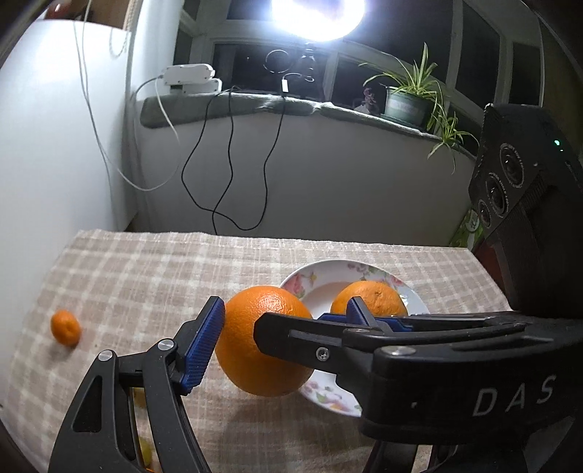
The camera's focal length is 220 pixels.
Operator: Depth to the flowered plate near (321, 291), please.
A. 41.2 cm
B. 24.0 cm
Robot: B
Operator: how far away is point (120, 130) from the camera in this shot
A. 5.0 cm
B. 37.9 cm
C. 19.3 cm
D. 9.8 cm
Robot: B
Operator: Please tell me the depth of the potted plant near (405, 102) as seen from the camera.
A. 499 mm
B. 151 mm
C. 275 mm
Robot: A
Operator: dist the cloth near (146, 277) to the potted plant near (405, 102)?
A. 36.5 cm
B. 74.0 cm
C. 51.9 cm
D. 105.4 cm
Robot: B
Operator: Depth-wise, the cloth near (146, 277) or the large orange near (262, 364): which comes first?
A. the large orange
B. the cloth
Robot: A
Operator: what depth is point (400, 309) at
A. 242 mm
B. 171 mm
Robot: B
